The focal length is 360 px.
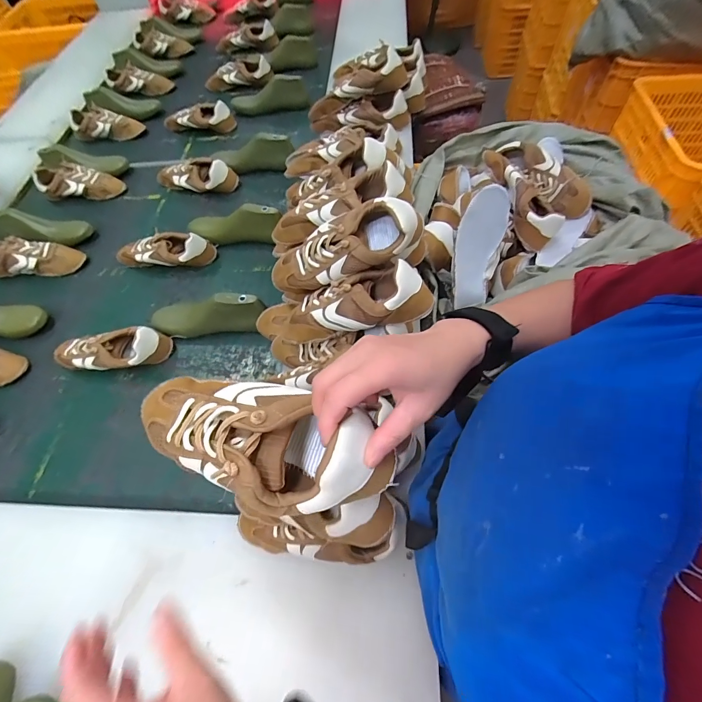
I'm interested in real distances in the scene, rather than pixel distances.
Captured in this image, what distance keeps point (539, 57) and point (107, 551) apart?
2807 millimetres

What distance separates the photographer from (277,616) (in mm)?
465

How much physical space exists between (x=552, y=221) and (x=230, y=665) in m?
0.847

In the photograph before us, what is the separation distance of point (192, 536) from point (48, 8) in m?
2.732

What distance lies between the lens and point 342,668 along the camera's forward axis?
0.438m

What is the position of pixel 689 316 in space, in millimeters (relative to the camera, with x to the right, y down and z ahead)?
(175, -18, 186)

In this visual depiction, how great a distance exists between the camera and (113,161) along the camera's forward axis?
1007 mm

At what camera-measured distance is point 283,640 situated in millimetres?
455

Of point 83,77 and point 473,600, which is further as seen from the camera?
point 83,77

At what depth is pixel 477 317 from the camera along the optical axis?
29.4 centimetres

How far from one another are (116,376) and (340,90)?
837 millimetres

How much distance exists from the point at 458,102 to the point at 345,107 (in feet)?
2.220

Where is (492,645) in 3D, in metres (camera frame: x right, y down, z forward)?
(0.070, 0.146, 0.178)

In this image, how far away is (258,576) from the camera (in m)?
0.478

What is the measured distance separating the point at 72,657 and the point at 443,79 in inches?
70.69

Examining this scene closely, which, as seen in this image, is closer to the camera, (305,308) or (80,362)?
(305,308)

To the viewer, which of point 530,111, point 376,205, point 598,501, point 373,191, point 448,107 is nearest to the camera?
point 598,501

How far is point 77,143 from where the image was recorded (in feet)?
3.656

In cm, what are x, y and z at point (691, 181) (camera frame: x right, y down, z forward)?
(84.6, -42.1, 89.2)

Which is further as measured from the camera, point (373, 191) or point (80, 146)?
point (80, 146)

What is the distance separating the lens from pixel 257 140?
92.5cm

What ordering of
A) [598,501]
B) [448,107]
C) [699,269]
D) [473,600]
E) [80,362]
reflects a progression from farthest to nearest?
[448,107], [80,362], [699,269], [473,600], [598,501]

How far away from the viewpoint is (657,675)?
12.1 cm
